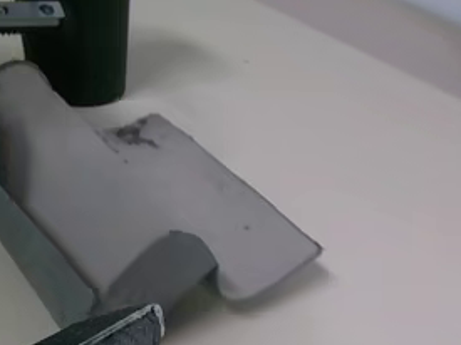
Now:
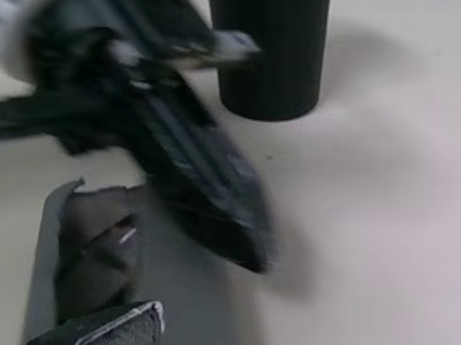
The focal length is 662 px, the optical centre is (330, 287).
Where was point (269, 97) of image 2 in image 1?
[76, 79]
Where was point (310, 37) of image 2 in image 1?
[115, 27]
